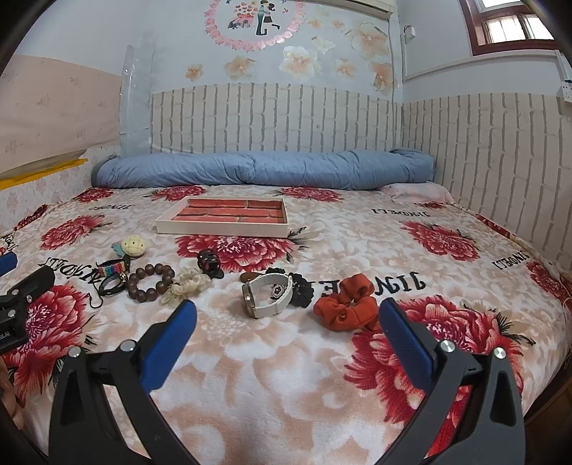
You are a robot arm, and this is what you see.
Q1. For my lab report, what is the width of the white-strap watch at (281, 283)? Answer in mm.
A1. roughly 64 millimetres

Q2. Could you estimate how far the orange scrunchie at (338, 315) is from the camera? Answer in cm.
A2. roughly 24 centimetres

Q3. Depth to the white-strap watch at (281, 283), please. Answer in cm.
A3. roughly 32 centimetres

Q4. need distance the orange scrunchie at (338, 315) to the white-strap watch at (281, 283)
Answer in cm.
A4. roughly 11 centimetres

